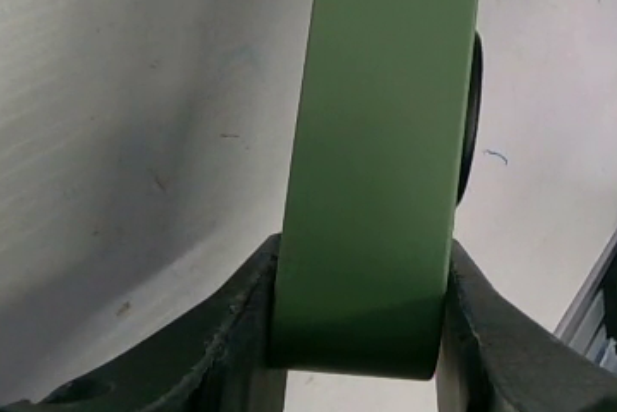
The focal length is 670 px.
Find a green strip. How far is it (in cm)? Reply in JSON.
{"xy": [364, 263], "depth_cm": 11.0}
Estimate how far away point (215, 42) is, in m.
0.164
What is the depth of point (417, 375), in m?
0.111
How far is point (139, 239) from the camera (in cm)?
15.2
